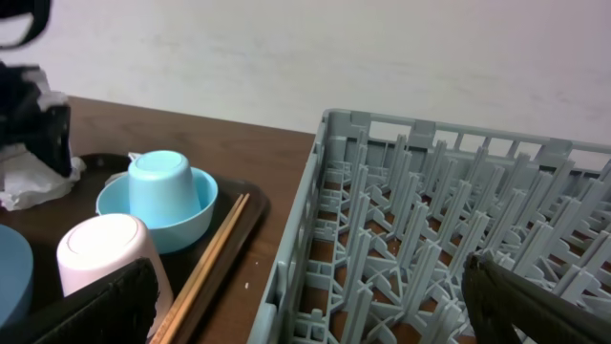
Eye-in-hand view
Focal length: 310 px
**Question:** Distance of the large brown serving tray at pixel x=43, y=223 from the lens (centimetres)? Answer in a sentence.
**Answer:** The estimated depth of the large brown serving tray from the camera is 34.4 cm.

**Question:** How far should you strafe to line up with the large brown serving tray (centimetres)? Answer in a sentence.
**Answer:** Taken left-right from the claw, the large brown serving tray is located 29.2 cm left.

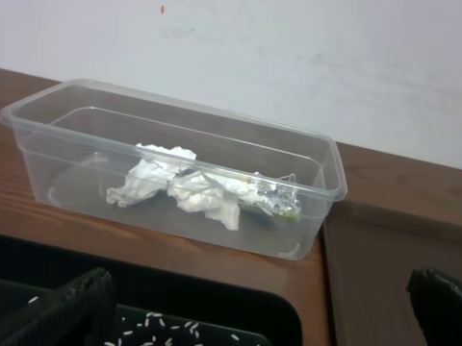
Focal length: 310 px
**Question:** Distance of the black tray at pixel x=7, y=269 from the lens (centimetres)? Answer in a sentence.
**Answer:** The estimated depth of the black tray at pixel x=7, y=269 from the camera is 24.2 cm.

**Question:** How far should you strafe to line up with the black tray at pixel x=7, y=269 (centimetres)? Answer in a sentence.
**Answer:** Taken left-right from the claw, the black tray at pixel x=7, y=269 is located 19.8 cm left.

